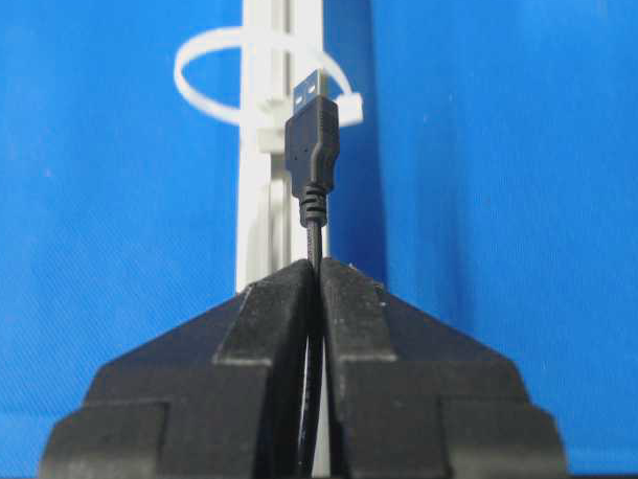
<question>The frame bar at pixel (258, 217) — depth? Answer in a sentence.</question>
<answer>Seen from the camera, the frame bar at pixel (258, 217) lies at a depth of 21.8 centimeters.</answer>
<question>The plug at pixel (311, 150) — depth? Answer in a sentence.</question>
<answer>Seen from the camera, the plug at pixel (311, 150) lies at a depth of 15.9 centimeters.</answer>
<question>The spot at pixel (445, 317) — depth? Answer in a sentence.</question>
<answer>Seen from the camera, the spot at pixel (445, 317) lies at a depth of 23.5 centimeters.</answer>
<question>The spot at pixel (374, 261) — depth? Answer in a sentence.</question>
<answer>Seen from the camera, the spot at pixel (374, 261) lies at a depth of 24.2 centimeters.</answer>
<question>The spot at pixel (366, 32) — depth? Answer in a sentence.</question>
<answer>Seen from the camera, the spot at pixel (366, 32) lies at a depth of 28.2 centimeters.</answer>
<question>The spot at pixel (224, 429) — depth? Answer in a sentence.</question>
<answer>Seen from the camera, the spot at pixel (224, 429) lies at a depth of 8.2 centimeters.</answer>
